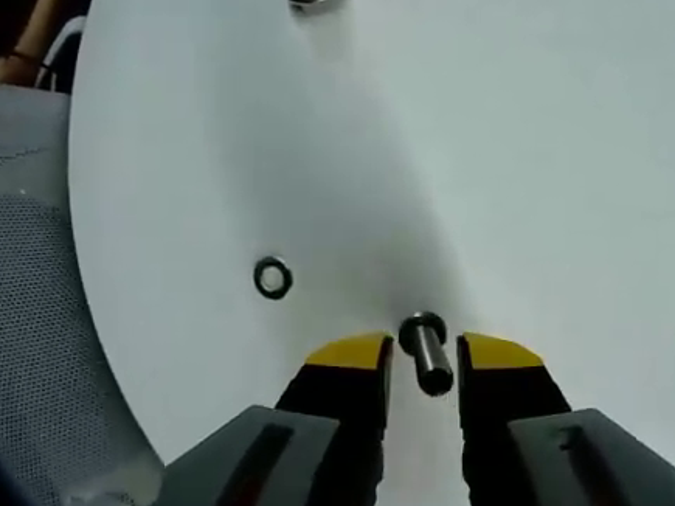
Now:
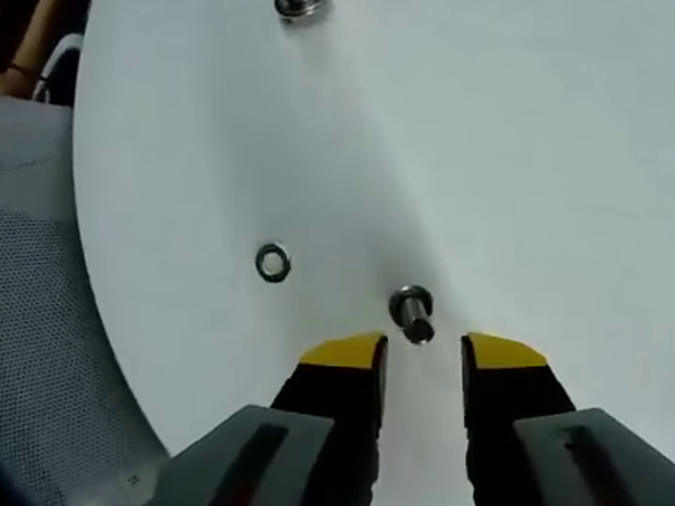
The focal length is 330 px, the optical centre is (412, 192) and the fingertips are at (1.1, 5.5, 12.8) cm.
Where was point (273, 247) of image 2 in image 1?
[274, 261]
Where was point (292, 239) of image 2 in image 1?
[294, 252]
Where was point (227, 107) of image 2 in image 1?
[228, 100]
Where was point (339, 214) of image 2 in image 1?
[346, 226]
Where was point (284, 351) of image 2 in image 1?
[283, 363]
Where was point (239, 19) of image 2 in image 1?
[249, 4]
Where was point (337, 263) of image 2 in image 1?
[343, 278]
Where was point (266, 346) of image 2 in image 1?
[263, 362]
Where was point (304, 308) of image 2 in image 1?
[305, 324]
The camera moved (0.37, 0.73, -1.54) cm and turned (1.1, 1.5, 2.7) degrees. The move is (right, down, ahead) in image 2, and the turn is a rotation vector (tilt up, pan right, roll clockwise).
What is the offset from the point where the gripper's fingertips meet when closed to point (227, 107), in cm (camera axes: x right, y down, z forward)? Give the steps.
Same point in image 1: (228, 100)
Lens distortion: too large to triangulate
Depth by eye ~ 15.9 cm
Right of the camera ~ -10.3 cm
Down from the camera ~ -4.7 cm
From the fingertips = (right, down, depth) - fingertips = (-10.3, -4.7, 15.9) - (1.1, 5.5, 12.8) = (-11.4, -10.2, 3.1) cm
Is that point where the fingertips would close? no
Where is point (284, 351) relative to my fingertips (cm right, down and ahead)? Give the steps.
Same point in image 1: (283, 363)
Lens distortion: too large to triangulate
Depth by eye ~ 13.7 cm
Right of the camera ~ -6.2 cm
Down from the camera ~ 7.7 cm
From the fingertips = (right, down, depth) - fingertips = (-6.2, 7.7, 13.7) - (1.1, 5.5, 12.8) = (-7.3, 2.2, 0.9) cm
Is that point where the fingertips would close? no
